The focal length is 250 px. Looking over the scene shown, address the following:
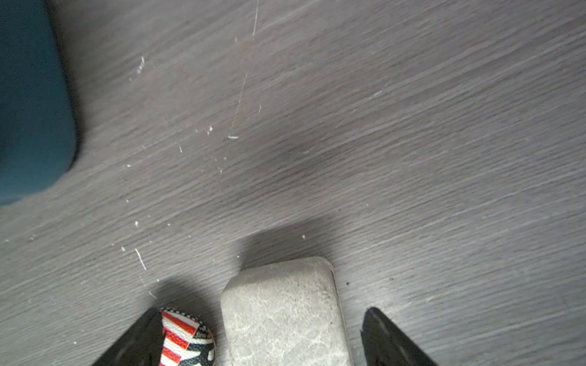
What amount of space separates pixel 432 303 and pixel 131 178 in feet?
0.720

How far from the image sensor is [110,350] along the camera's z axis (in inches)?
2.64

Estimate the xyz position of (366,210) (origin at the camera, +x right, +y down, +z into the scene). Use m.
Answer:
(0.046, 0.016, 0.164)

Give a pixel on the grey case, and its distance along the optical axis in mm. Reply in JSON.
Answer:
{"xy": [286, 338], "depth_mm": 136}

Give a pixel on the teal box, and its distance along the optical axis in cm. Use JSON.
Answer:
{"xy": [23, 108], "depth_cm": 12.4}

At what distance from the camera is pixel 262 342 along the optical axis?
0.449 feet

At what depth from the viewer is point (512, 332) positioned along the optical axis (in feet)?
0.525

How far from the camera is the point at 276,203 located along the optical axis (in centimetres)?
16.8

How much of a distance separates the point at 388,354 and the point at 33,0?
0.288m

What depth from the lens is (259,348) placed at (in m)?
0.137

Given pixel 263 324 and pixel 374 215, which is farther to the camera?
pixel 374 215

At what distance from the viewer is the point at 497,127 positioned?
0.525ft

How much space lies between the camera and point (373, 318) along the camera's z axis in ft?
0.296

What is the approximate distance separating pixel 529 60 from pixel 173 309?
0.272 metres

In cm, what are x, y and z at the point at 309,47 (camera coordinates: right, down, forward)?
(1.0, -8.5, 16.6)

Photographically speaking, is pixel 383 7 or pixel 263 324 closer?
pixel 263 324

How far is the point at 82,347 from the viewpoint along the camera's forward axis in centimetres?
17.8

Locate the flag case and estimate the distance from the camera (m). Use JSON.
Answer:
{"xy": [186, 348], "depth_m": 0.146}

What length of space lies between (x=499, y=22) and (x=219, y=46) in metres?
0.175
